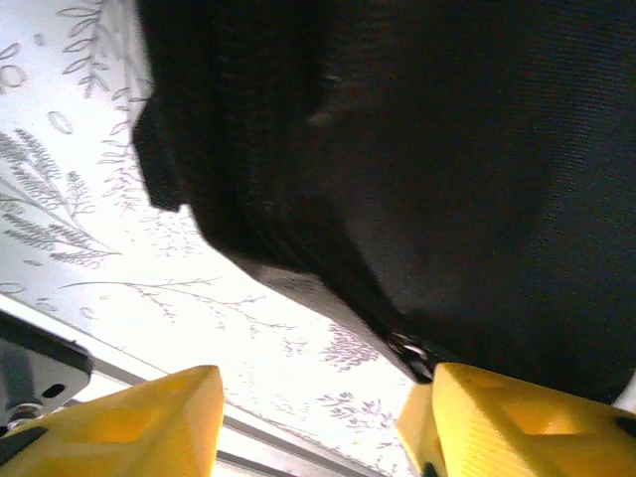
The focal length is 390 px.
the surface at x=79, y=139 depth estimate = 0.127 m
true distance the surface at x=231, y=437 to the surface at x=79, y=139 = 0.213 m
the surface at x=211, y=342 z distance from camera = 0.202 m
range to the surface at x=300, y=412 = 0.269 m
